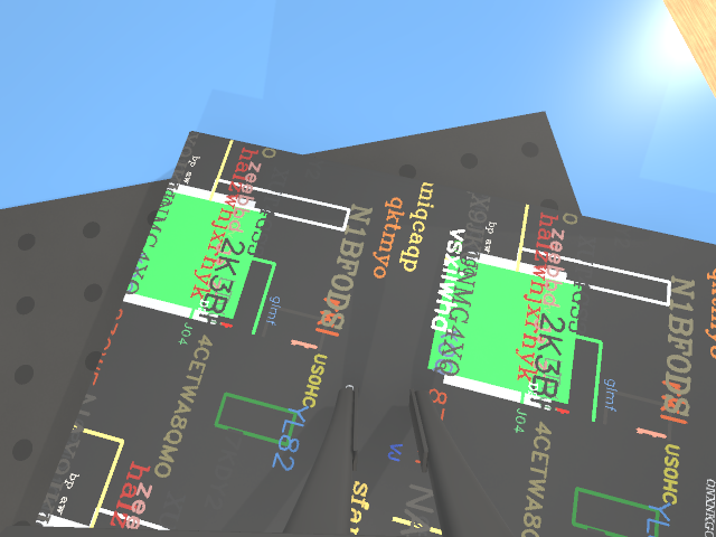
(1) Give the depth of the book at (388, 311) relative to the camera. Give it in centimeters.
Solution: 13.7 centimeters
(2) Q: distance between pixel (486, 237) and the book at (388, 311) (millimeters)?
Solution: 48 millimeters
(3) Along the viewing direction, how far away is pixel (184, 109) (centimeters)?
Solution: 17.4 centimeters
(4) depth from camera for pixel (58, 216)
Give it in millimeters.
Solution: 162 millimeters
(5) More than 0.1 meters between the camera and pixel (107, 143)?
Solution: yes
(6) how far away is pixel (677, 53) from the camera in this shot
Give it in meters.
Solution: 0.176 meters
